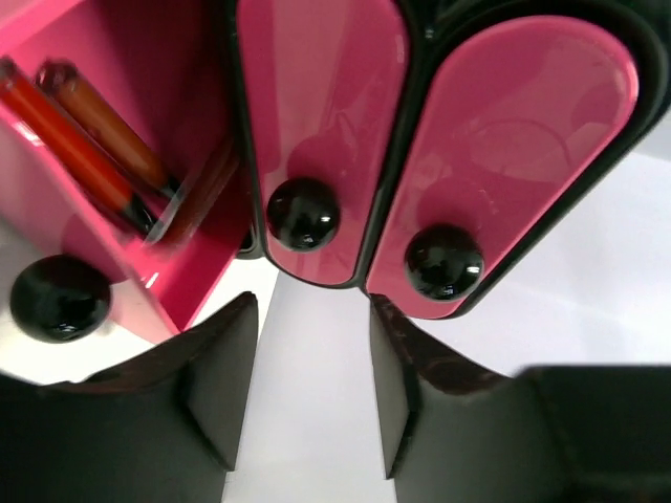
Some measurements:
- Looking at the picture, what's the actual width of the black knob located at [304, 212]?
- My estimate is 2.9 centimeters.
